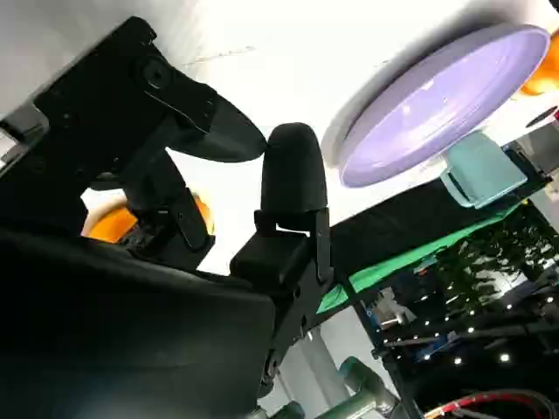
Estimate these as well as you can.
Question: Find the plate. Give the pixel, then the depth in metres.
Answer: [445, 105], 0.34 m

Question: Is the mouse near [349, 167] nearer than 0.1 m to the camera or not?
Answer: I don't see any mouse in this image.

